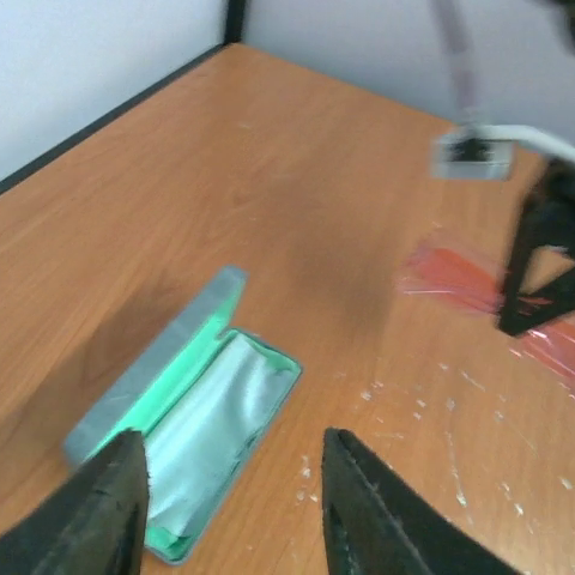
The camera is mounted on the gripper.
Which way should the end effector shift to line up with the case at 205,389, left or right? left
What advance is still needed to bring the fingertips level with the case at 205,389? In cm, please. 20.0 cm
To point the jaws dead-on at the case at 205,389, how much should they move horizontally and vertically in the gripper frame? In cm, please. left 1.9 cm and down 13.3 cm
